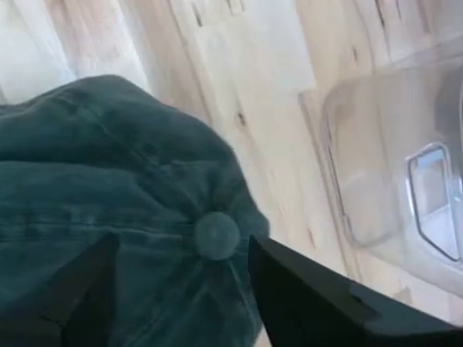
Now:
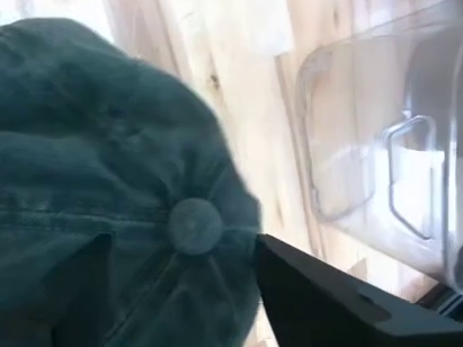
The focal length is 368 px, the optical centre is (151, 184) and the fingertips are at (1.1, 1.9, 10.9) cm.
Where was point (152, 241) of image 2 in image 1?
[180, 250]
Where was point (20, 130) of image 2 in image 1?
[75, 161]
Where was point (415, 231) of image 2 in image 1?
[443, 253]
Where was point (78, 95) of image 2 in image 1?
[121, 135]
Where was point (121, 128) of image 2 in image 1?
[154, 160]
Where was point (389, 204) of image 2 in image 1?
[417, 228]
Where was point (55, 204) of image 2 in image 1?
[100, 219]
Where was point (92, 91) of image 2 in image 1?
[132, 132]
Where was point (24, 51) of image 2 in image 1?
[79, 104]
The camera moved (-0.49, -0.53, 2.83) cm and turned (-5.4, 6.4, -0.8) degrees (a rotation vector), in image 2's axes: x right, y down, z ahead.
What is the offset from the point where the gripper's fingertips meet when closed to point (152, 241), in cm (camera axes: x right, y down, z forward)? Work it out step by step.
Match in image 1: (180, 250)
Lens distortion: small
Without the rotation = (180, 250) rotated by (5.4, -6.4, 0.8) degrees = (138, 215)
Parallax in y = 215 - 241 = -26 px
Pixels from centre = 215 - 184 = 31 px
Depth = (focal length * move down - pixels from centre * move ahead) / parallax = (368 * (-0.53) - 31 * 2.83) / (-26) = (-195.04 - 87.73) / (-26) = -282.77 / (-26) = 10.9 cm
Right of the camera = (x - centre x) * depth / focal length = (152 - 151) * 10.9 / 368 = 0.0 cm
Down from the camera = (y - centre y) * depth / focal length = (241 - 184) * 10.9 / 368 = 1.7 cm
Offset = (right, down, depth) - fingertips = (0.0, 1.7, 10.9) - (1.1, 1.9, 10.9) = (-1.1, -0.2, 0.0) cm
Between the fingers? yes
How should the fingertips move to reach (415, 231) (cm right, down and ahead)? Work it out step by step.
Match in image 1: (443, 253)
Lens distortion: small
Without the rotation = (443, 253) rotated by (5.4, -6.4, 0.8) degrees = (377, 217)
Parallax in x = 377 - 415 = -38 px
Pixels from centre = 377 - 151 = 226 px
Depth = (focal length * move right - pixels from centre * move ahead) / parallax = (368 * (-0.49) - 226 * 2.83) / (-38) = (-180.32 - 639.58) / (-38) = -819.9 / (-38) = 21.6 cm
Right of the camera ~ 15.7 cm
Down from the camera ~ 2.8 cm
Offset = (right, down, depth) - fingertips = (15.7, 2.8, 21.6) - (1.1, 1.9, 10.9) = (14.6, 0.9, 10.7) cm
Between the fingers? no
